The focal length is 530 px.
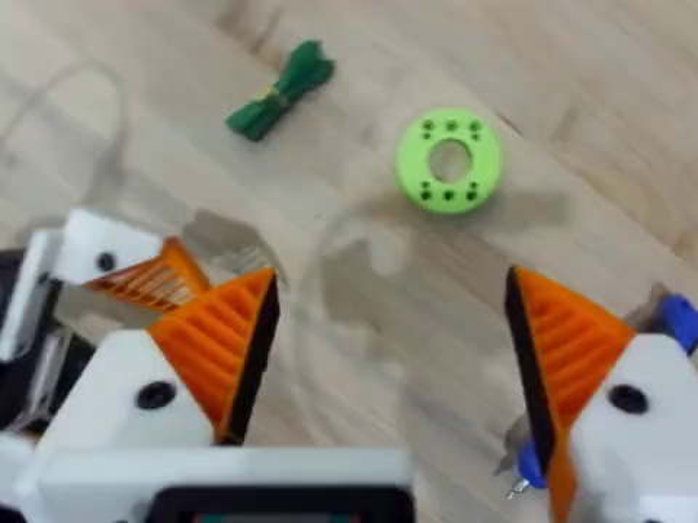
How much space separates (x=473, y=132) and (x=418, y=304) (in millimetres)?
155

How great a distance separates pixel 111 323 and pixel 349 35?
0.329m

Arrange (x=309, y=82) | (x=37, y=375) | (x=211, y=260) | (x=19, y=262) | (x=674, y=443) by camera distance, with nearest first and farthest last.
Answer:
1. (x=674, y=443)
2. (x=19, y=262)
3. (x=37, y=375)
4. (x=309, y=82)
5. (x=211, y=260)

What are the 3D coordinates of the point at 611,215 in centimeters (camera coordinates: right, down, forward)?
(22.8, -4.0, 45.0)

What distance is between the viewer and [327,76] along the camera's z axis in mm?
447

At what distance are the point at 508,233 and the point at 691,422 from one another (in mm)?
368

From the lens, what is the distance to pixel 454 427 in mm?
479

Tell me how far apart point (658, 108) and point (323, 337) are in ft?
1.152

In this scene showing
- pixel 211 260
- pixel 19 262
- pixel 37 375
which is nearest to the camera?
pixel 19 262

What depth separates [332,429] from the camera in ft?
1.596

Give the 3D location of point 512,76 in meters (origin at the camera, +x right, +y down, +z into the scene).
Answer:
(0.139, -0.158, 0.443)

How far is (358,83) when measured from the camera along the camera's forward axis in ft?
1.484

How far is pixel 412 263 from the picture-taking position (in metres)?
0.466

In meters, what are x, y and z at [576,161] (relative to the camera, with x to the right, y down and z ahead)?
(0.196, -0.086, 0.447)

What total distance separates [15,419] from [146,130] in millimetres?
252

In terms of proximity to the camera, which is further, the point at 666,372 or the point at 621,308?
the point at 621,308

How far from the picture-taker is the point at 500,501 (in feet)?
1.583

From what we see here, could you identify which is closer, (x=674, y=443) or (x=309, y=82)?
(x=674, y=443)

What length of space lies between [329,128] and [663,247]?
309mm

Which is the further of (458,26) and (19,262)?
(458,26)

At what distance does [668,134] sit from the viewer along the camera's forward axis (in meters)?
0.440

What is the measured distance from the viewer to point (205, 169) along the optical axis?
1.539 feet

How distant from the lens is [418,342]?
0.473 metres
